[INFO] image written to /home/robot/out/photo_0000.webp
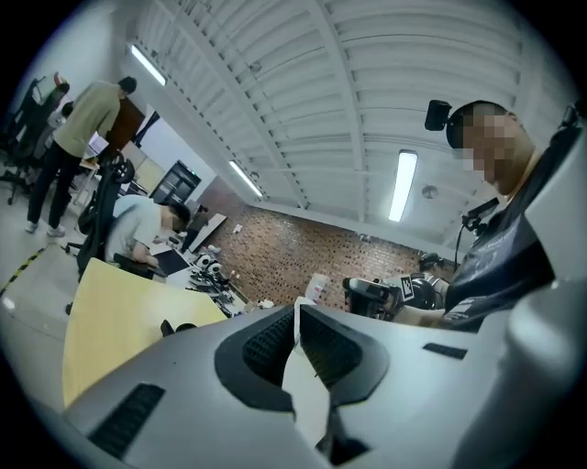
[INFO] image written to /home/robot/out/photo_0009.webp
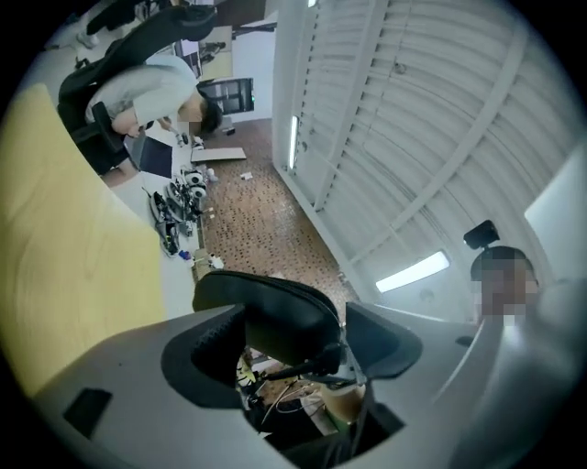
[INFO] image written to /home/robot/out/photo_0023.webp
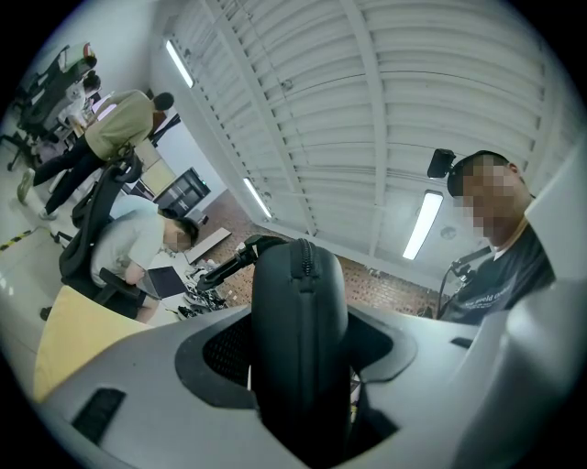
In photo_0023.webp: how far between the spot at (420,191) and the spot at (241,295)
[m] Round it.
approx. 3.9 metres
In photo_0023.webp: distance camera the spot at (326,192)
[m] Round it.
approx. 2.4 metres
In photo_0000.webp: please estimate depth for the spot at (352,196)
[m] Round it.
approx. 2.6 metres
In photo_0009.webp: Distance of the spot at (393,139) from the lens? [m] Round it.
approx. 1.3 metres
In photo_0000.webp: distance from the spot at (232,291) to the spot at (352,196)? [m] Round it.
approx. 3.5 metres
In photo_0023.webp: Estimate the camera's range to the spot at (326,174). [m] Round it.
approx. 2.1 metres
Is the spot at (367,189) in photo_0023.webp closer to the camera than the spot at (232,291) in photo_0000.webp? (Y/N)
Y
